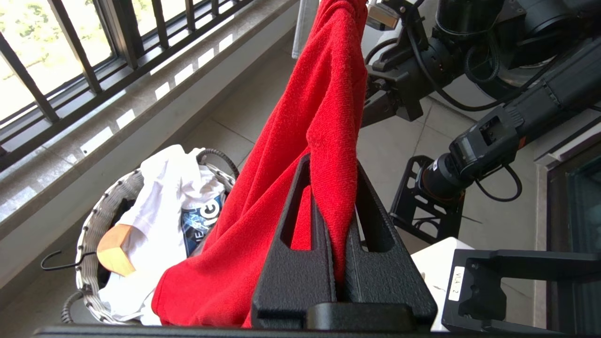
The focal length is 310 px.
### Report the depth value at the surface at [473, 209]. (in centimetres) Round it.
134

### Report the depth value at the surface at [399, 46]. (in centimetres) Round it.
33

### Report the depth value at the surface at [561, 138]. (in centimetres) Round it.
146

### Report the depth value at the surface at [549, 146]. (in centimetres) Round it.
150

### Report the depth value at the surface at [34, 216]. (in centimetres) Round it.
72

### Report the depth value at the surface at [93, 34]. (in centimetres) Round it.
83

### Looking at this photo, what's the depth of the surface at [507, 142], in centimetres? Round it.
50

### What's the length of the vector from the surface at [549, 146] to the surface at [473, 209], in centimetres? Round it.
58

